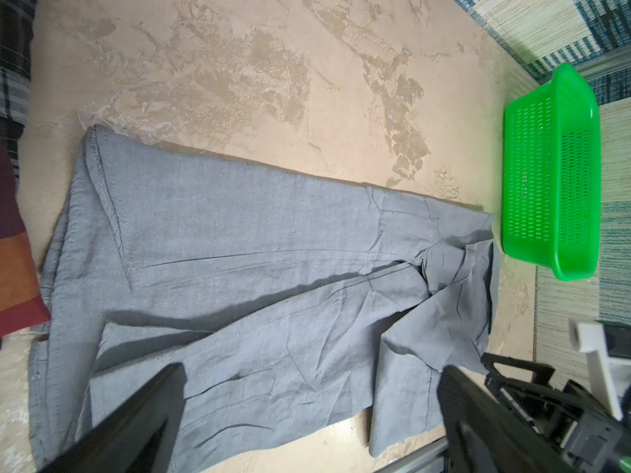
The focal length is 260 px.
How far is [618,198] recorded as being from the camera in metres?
0.588

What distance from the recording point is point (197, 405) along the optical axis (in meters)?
0.232

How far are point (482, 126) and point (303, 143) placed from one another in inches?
16.24

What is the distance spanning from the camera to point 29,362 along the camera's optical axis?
0.600 ft

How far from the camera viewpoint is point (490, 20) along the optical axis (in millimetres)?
532

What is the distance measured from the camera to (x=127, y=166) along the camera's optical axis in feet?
0.655

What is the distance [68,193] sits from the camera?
191 mm

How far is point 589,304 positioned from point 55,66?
0.949 metres

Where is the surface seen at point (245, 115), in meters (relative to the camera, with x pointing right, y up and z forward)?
(-0.071, 0.114, 0.262)

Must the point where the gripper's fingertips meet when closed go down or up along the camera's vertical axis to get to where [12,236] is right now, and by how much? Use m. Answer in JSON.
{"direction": "up", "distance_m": 0.048}

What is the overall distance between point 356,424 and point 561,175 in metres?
0.700

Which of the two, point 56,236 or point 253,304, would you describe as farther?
point 253,304

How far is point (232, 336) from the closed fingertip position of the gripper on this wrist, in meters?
0.163

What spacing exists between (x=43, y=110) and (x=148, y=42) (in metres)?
0.094

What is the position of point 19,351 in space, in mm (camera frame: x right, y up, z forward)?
(-204, -74, 180)

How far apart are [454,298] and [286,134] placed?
349 millimetres

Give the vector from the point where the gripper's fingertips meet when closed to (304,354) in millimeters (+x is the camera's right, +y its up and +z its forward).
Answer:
(-10, -73, 199)

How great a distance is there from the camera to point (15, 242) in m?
0.141

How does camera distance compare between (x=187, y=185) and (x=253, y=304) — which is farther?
(x=253, y=304)

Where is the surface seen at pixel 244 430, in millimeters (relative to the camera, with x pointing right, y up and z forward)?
(-68, -172, 256)

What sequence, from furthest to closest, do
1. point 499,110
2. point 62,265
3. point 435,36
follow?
point 499,110 → point 435,36 → point 62,265

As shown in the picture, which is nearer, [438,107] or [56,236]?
[56,236]

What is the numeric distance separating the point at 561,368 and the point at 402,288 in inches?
23.08

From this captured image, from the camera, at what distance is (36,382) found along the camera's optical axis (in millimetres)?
185

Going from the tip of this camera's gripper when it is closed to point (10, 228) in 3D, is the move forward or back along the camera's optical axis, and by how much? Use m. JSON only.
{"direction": "forward", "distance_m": 0.043}

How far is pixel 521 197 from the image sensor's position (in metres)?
0.517

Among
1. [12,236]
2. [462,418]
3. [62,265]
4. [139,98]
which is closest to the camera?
[462,418]
